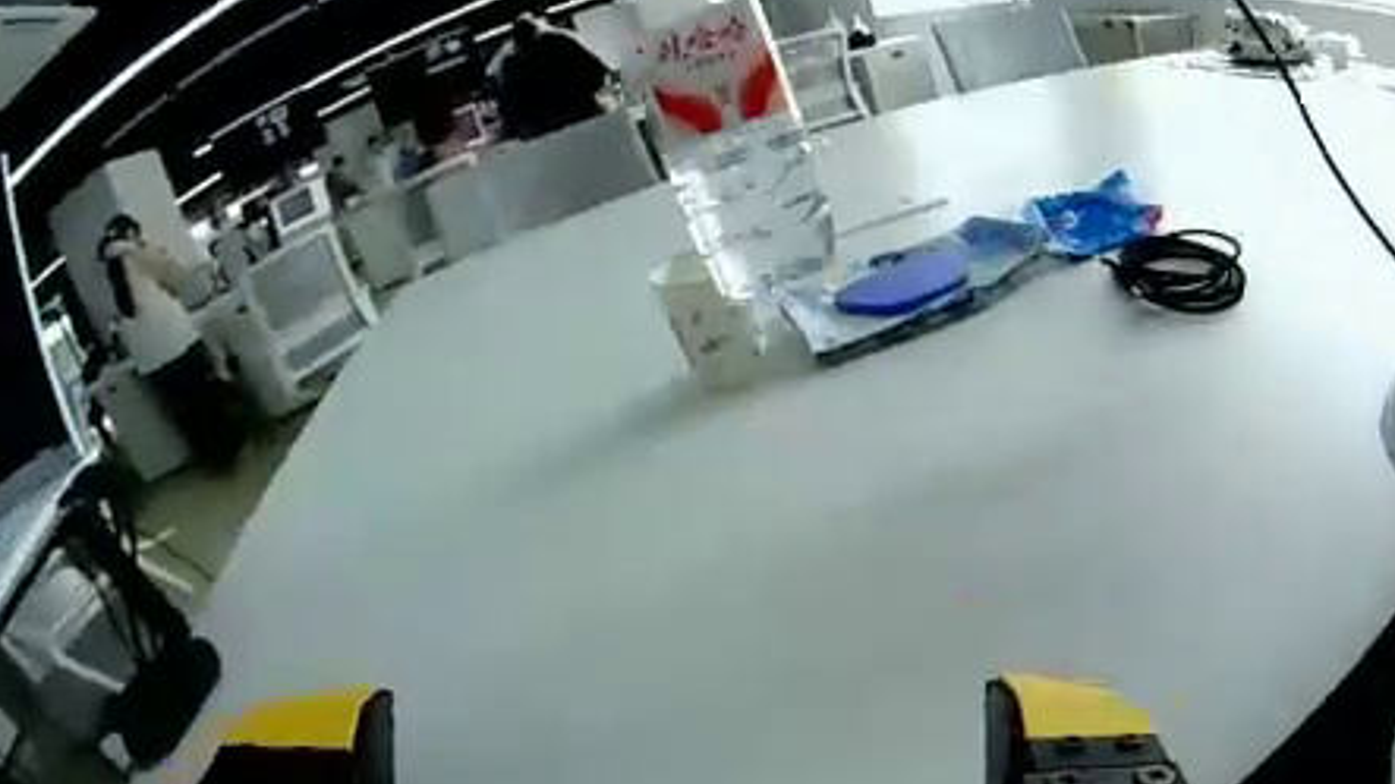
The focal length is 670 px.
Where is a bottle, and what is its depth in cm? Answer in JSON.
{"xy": [710, 83], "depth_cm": 21.6}
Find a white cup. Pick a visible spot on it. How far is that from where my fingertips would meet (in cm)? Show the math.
Where the fingertips would meet: at (676, 657), depth: about 12.4 cm
White cup: at (716, 329), depth: about 41.0 cm
Forward = object depth - fingertip depth = 41.0 - 12.4 = 28.6 cm
Right of the fingertips: about 1.9 cm
Down from the fingertips: about -9.5 cm
Distance = sqrt(forward^2 + right^2 + down^2) = sqrt(28.6^2 + 1.9^2 + (-9.5)^2) = 30.2 cm
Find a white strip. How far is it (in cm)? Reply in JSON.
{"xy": [190, 26], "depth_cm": 286.5}
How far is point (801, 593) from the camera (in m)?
0.269
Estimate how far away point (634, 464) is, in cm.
39.4
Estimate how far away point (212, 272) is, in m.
3.171
